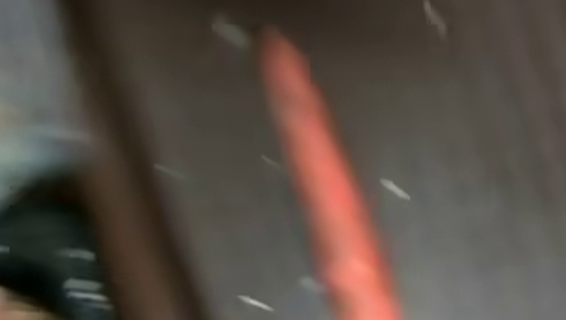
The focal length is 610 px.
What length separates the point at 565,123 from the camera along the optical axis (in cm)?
25.3

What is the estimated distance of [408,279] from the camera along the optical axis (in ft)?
0.849

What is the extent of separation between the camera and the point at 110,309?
0.267 metres

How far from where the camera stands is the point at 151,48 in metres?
0.262

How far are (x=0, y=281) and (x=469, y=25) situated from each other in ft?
0.728

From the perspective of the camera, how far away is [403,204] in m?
0.258

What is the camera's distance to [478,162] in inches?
10.07

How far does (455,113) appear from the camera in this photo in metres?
0.256

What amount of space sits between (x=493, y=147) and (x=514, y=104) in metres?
0.021

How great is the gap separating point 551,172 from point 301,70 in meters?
0.117

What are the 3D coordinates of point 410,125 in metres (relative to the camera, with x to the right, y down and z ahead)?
(0.055, -0.015, 0.257)

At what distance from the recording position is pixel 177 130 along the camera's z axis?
0.263 m

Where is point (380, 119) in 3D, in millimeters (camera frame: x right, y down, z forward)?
(42, -17, 258)

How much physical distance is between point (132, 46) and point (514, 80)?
6.32 inches

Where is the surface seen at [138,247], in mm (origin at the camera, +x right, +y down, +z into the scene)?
(-58, 36, 262)

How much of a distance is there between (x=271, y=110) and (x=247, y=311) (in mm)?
86

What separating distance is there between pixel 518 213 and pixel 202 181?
0.136m

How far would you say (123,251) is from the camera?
10.34 inches
